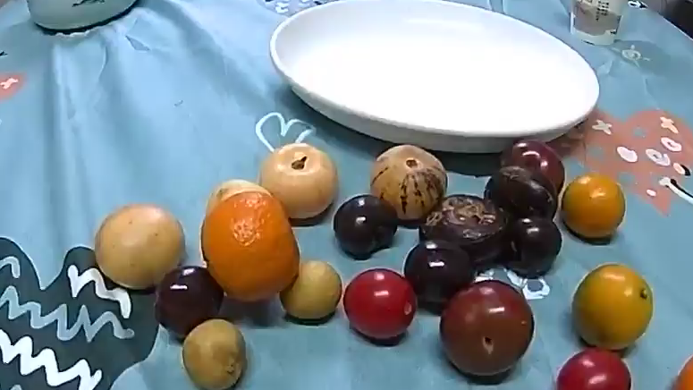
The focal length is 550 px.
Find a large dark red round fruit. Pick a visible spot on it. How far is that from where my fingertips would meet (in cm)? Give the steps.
Where the fingertips would meet: at (297, 384), depth ≈ 13.1 cm
Large dark red round fruit: at (487, 328), depth ≈ 20.8 cm
Forward = object depth − fingertip depth = 20.8 − 13.1 = 7.7 cm
Right of the fingertips ≈ 7.6 cm
Down from the fingertips ≈ 0.0 cm
Straight-line distance = √(forward² + right² + down²) = √(7.7² + 7.6² + 0.0²) = 10.8 cm
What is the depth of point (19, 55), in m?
0.51
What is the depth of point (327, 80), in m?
0.41
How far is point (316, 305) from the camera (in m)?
0.24
